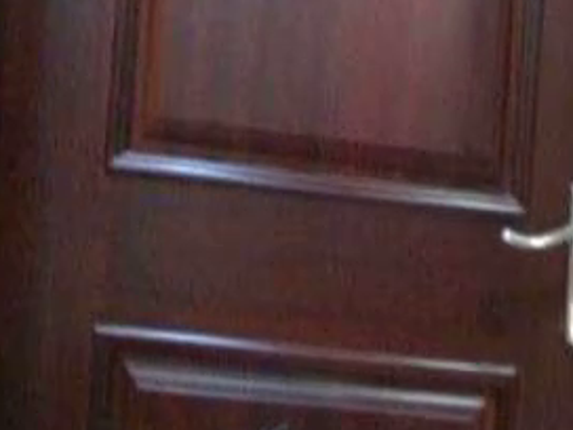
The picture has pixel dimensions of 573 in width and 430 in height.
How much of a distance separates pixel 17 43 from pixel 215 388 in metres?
0.34

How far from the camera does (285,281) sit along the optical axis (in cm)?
73.4

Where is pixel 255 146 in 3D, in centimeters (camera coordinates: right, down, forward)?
(-3.0, -5.4, 74.0)

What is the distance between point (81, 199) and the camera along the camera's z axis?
2.489 ft

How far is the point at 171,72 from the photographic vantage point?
0.75 metres

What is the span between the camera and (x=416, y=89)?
72.3 centimetres

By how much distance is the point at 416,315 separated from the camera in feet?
2.36

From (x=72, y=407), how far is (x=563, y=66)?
582mm

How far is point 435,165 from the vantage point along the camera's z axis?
0.72 metres

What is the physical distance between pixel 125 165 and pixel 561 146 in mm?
460

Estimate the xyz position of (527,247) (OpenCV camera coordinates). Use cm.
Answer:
(24.2, 2.5, 66.5)

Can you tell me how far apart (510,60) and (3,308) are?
1.843 feet

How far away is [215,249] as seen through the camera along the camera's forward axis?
74.2cm

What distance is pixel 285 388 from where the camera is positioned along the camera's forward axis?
734mm

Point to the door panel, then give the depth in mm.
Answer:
(336, 22), 734 mm
